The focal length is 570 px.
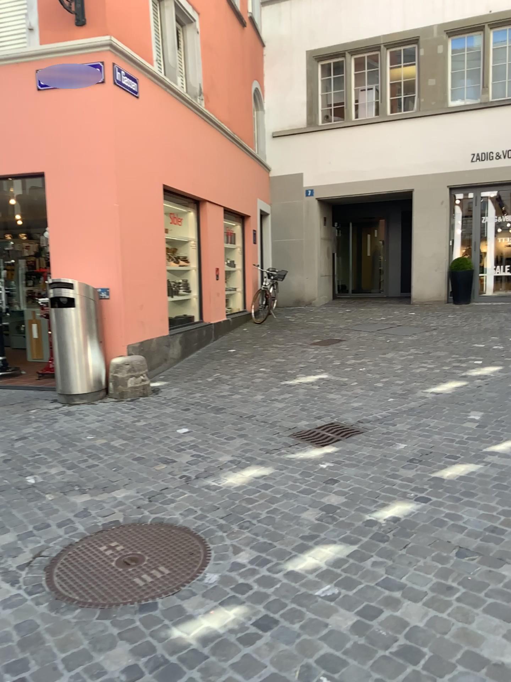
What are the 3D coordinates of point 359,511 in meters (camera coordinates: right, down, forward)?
(0.55, 0.92, 3.01)

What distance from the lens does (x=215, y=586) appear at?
240cm

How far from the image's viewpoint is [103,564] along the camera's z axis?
2.63 meters

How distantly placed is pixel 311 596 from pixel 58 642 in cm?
97

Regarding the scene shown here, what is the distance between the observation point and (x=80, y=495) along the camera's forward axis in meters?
3.44

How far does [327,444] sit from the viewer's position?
4137mm

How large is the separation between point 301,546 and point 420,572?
0.56m

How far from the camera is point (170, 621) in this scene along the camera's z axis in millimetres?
2186

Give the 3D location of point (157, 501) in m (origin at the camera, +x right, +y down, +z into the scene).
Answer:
(-0.58, 0.95, 3.32)

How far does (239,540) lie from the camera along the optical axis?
2.77 m

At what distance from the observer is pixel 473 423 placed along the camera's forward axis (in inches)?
171

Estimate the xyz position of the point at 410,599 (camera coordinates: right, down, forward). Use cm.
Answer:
(60, 102, 221)

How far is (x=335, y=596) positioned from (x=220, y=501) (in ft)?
3.72

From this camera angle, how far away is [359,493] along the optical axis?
325cm

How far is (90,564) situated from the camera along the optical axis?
8.63ft
